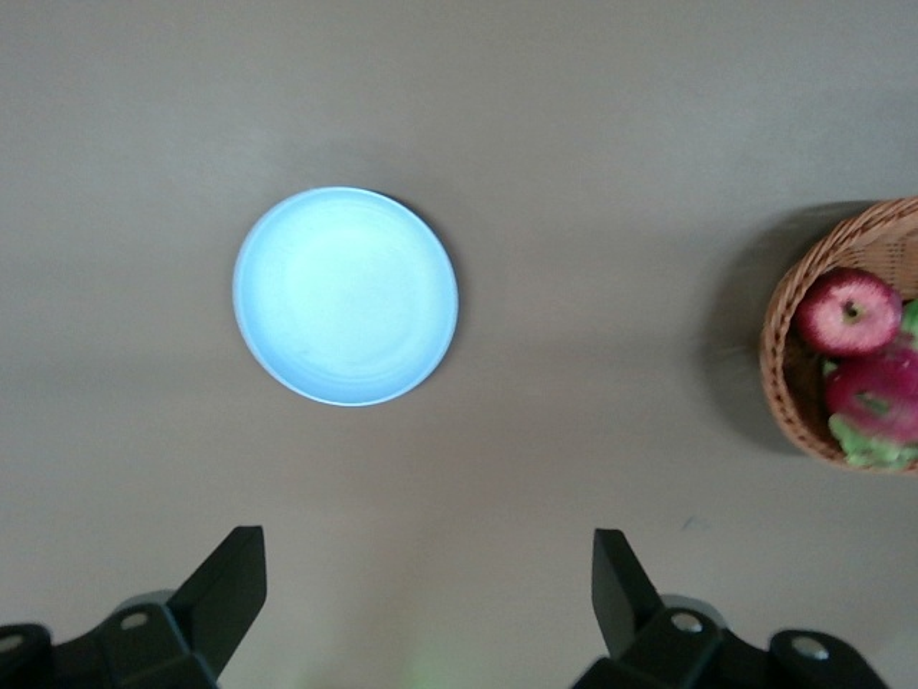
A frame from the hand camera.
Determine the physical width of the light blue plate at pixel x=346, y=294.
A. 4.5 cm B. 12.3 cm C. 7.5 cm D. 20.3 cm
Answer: D
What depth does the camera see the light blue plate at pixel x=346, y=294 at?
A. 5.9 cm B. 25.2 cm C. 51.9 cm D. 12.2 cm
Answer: C
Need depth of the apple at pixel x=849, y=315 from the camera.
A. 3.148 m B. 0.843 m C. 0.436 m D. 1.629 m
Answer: C
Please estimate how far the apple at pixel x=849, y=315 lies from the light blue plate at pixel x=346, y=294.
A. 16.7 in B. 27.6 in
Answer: A
